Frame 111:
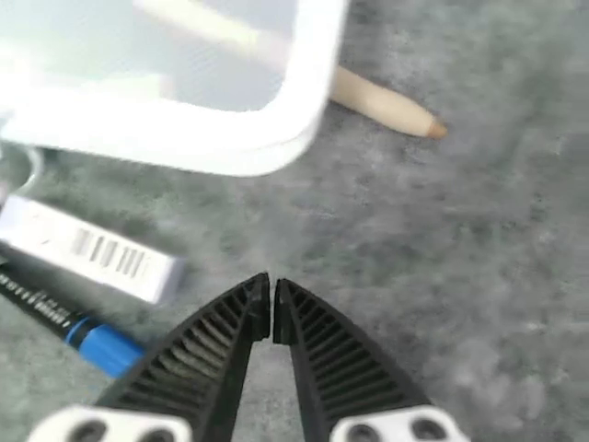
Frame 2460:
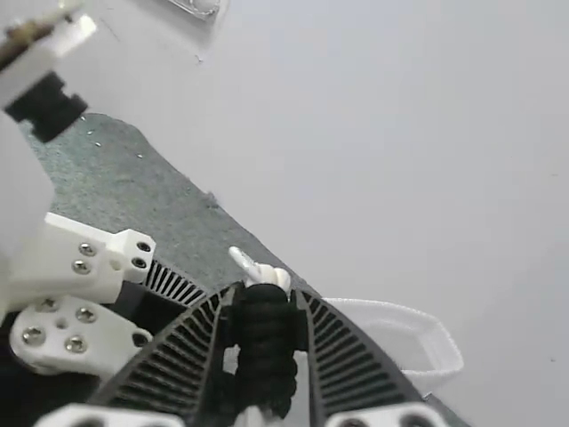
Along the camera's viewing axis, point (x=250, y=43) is 22 inches out.
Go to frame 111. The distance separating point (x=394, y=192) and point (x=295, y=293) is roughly 2 inches.
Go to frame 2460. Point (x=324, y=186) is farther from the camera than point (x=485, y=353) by 3 inches.
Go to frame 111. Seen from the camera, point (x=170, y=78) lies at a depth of 6 inches.
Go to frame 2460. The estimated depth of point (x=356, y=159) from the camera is 19 inches.
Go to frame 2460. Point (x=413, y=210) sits 18 inches from the camera.
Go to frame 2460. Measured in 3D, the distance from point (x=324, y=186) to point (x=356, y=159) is 2 inches.
